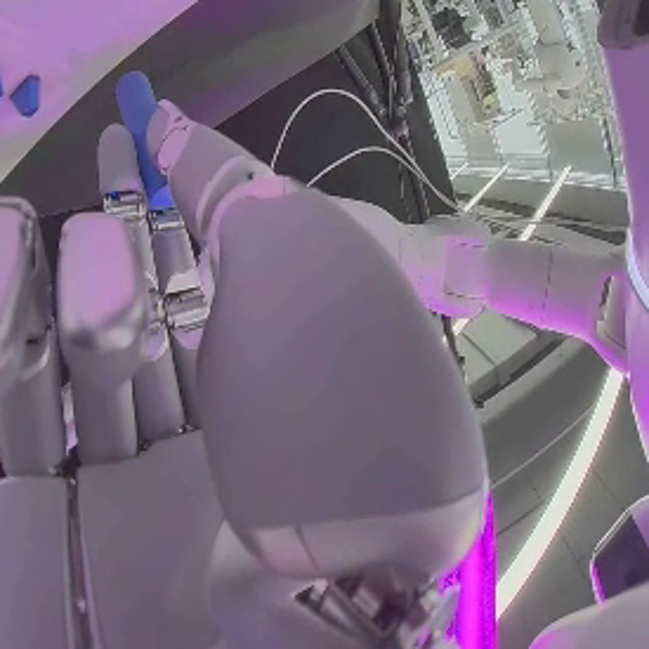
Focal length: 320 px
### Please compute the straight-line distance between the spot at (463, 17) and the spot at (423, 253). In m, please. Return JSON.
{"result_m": 3.58}

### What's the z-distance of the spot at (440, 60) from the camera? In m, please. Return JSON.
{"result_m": 2.72}

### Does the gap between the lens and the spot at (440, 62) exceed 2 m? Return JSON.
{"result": true}

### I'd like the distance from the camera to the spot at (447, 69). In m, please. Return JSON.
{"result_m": 2.76}

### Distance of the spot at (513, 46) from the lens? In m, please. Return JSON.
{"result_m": 2.40}

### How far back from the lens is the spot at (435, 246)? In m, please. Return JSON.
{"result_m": 0.42}

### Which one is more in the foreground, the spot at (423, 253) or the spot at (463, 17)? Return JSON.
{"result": "spot at (423, 253)"}

